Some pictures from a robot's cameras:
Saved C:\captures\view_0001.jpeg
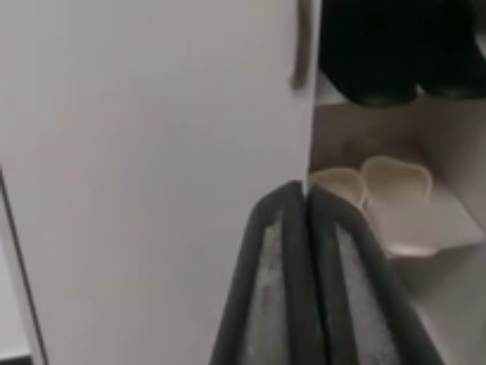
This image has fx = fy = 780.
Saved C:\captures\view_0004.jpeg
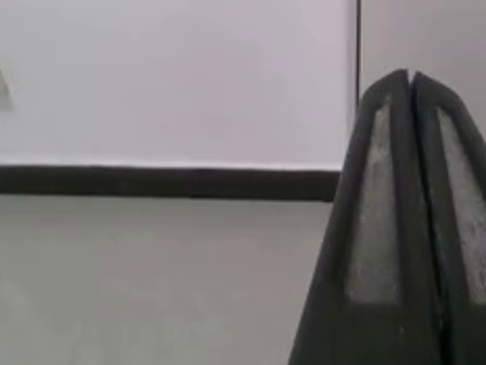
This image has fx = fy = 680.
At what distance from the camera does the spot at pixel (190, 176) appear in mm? 1175 millimetres
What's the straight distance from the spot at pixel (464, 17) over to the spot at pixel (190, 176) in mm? 669 millimetres
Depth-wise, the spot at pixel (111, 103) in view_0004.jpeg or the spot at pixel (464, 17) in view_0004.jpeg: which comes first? the spot at pixel (464, 17) in view_0004.jpeg
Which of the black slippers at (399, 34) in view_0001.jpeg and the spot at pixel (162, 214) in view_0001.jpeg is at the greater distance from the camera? the black slippers at (399, 34) in view_0001.jpeg
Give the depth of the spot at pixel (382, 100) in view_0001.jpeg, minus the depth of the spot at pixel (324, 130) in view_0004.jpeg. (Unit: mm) -427 millimetres
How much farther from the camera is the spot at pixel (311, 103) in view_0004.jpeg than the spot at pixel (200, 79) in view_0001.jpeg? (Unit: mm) 500 millimetres
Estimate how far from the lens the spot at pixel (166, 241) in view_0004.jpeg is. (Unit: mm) 1157 millimetres
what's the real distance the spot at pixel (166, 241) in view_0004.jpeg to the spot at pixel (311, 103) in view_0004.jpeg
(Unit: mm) 335 millimetres
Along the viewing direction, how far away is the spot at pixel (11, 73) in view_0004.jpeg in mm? 1071 millimetres
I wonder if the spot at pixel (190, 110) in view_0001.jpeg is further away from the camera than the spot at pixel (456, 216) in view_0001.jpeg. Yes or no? no
